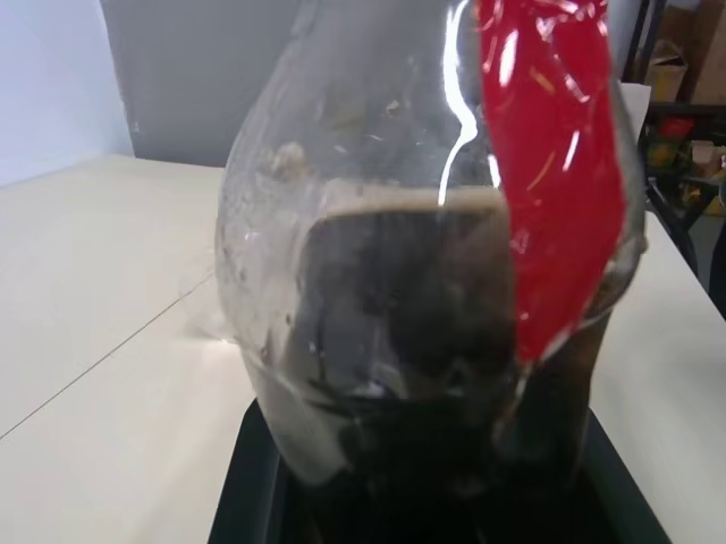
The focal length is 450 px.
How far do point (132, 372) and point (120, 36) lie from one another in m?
0.66

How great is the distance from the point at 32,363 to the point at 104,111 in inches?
23.55

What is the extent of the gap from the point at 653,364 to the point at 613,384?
0.131ft

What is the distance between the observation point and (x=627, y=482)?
66mm

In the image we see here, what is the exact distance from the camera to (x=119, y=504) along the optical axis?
0.20 m

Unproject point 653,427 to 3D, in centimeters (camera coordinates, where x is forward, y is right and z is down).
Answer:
(23.9, 15.7, 8.3)

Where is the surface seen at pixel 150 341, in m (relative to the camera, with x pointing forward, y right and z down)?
(0.301, -0.144, 0.046)

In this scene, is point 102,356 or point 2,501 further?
point 102,356

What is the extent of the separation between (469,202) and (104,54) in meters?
0.83

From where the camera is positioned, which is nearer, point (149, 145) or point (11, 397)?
point (11, 397)

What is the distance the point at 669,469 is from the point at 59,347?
366 mm

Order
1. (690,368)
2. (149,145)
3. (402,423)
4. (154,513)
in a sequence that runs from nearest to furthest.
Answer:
(402,423), (154,513), (690,368), (149,145)

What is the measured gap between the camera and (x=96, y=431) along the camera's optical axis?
0.23 meters

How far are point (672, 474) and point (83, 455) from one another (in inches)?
11.41

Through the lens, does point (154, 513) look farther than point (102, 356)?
No

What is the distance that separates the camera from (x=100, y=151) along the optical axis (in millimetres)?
740

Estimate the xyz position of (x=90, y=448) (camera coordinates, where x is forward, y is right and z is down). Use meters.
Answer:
(0.224, -0.138, 0.089)

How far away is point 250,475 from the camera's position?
0.209 feet

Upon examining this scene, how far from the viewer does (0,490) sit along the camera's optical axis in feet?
0.66

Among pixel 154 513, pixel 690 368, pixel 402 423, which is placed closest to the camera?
pixel 402 423

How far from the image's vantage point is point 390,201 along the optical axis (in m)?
0.10

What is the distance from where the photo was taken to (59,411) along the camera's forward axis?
0.805ft

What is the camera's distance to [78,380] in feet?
0.88
